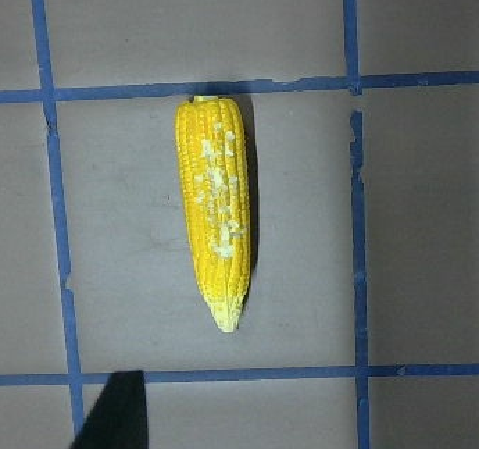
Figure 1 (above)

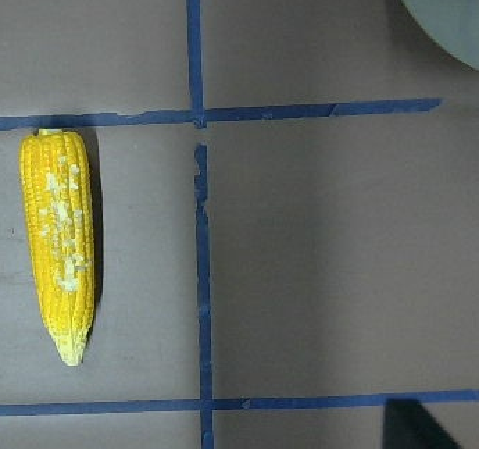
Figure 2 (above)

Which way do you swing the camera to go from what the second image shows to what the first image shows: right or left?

left

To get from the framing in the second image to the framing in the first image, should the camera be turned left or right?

left

